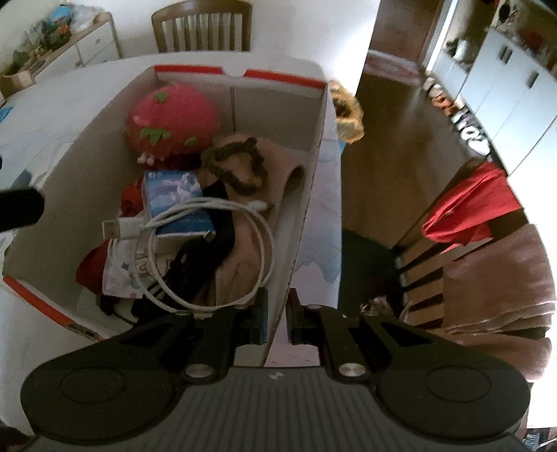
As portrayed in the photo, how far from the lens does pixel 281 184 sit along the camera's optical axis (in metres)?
0.255

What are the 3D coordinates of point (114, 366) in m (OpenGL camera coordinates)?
(-0.041, -0.034, -0.049)

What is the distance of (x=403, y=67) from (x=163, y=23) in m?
2.386

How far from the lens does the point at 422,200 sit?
1.236 metres

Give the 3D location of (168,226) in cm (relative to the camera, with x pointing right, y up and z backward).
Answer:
(-8.3, 0.4, -18.6)

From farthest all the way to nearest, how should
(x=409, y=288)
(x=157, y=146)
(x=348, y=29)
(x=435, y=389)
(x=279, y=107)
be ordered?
(x=348, y=29), (x=409, y=288), (x=279, y=107), (x=157, y=146), (x=435, y=389)

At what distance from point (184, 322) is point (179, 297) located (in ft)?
0.336

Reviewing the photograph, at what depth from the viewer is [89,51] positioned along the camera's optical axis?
2.399ft

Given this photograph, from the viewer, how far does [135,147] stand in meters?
0.227

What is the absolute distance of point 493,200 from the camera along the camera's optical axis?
313 mm

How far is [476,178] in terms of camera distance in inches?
13.35

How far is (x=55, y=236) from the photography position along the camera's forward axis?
168 millimetres

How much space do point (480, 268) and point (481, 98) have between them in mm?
2041

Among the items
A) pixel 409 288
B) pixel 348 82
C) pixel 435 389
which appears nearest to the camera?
pixel 435 389

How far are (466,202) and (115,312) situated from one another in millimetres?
522

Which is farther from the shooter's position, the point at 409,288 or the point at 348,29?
the point at 348,29

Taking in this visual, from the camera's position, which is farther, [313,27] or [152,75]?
[313,27]

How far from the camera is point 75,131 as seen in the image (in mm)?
339

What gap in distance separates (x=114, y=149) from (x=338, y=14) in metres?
1.147

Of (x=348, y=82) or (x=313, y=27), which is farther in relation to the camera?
(x=348, y=82)

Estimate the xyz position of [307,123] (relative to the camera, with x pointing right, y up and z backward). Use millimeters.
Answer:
(35, 127, -285)

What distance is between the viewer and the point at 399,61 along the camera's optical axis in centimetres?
215.4

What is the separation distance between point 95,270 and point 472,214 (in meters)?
0.524
